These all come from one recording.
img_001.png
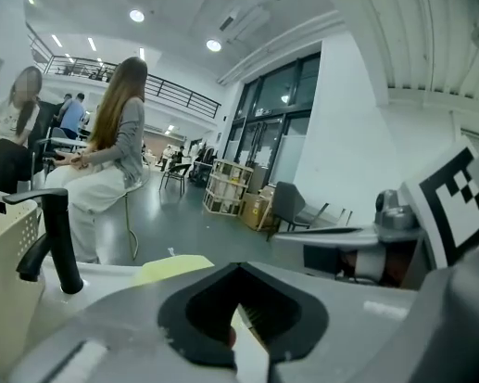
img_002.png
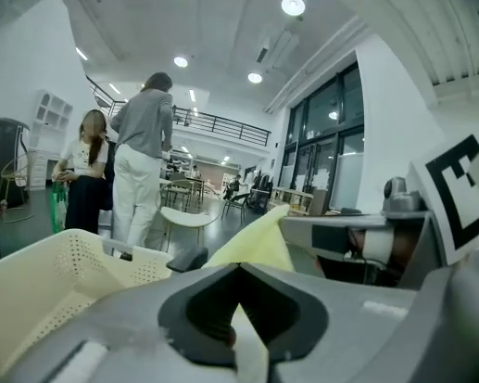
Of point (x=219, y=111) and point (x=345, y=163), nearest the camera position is point (x=345, y=163).
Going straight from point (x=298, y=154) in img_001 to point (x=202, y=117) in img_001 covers 14 feet.
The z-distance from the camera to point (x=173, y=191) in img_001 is 9 feet.
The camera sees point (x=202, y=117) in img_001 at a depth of 17 feet.
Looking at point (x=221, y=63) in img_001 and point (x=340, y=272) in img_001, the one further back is point (x=221, y=63) in img_001.
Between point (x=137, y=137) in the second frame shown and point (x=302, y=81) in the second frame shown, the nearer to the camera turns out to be point (x=137, y=137) in the second frame shown.
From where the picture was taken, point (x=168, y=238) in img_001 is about 4 feet away.
